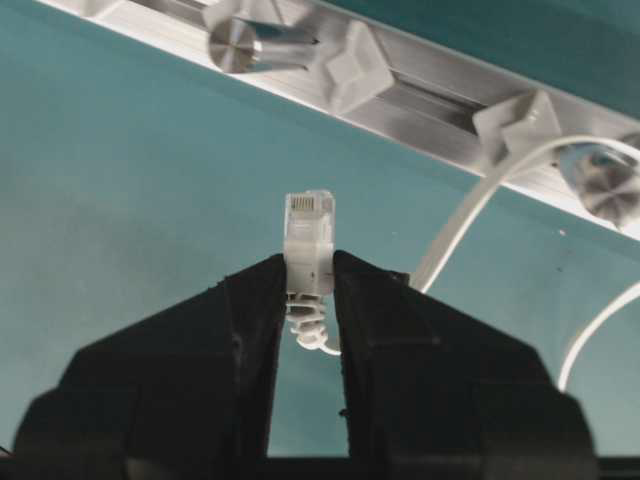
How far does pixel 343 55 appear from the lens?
180 mm

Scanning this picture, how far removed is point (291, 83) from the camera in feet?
0.62

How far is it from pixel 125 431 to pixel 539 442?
0.04 metres

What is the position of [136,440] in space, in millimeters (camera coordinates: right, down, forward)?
(-19, 20, 69)

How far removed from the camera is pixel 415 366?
0.08 m

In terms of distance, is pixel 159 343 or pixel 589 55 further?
pixel 589 55

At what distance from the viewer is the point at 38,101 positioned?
0.25 metres

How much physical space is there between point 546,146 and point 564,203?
19 millimetres

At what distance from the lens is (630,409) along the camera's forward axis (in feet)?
0.73

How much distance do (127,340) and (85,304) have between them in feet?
0.64

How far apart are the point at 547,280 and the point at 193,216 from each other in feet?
0.42

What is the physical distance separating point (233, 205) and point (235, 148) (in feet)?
0.07

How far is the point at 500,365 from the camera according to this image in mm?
84

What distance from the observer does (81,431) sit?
69 mm

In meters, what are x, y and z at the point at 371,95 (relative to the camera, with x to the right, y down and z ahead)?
(0.016, -0.043, 0.183)

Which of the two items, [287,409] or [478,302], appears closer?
[478,302]

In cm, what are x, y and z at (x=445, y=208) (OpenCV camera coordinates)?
(4.4, -1.4, 22.1)

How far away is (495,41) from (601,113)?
1.80 inches

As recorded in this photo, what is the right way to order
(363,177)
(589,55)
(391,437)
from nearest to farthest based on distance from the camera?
(391,437) < (589,55) < (363,177)

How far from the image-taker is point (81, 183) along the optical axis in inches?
10.04

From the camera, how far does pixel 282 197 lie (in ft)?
0.77

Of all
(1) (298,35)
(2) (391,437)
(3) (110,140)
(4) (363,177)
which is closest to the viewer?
(2) (391,437)
